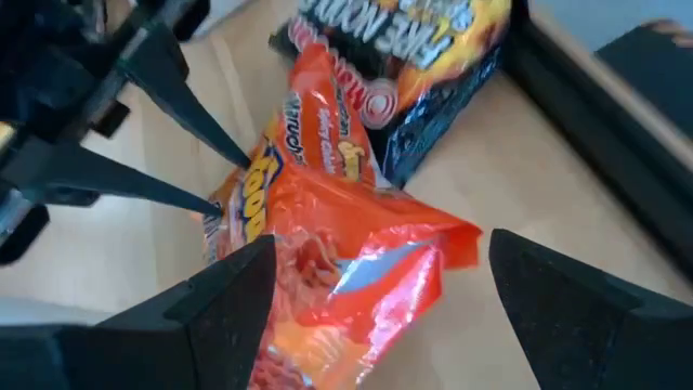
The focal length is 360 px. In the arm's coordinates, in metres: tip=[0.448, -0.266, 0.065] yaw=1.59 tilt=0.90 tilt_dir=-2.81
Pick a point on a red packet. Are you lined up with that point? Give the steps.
Red packet: pixel (326, 238)
Spot straight below the gripper: (392, 267)
Offset right in the image ≈ -0.023 m
Offset up in the image ≈ 0.011 m
Image right, in the arm's axes = (cos(yaw), sin(yaw)) = (cos(1.59), sin(1.59)) = (-0.019, 1.000)
Image up, in the arm's axes = (-sin(yaw), cos(yaw)) = (-1.000, -0.019)
Move = offset right × image right + offset up × image up = -0.023 × (-0.019, 1.000) + 0.011 × (-1.000, -0.019) = (-0.011, -0.023) m
New position = tip + move = (0.448, -0.266) + (-0.011, -0.023) = (0.437, -0.289) m
Distance to move = √((-0.011)² + (-0.023)²) = 0.025 m
Lined up (within 0.02 m)? 0.025 ≥ 0.02, so no
